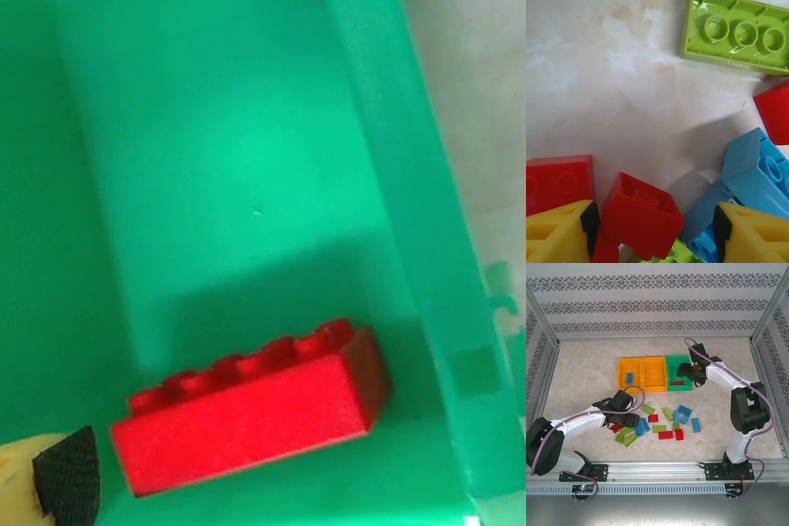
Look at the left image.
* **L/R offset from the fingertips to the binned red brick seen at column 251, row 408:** Left 23 mm
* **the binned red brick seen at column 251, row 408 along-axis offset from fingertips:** 46 mm
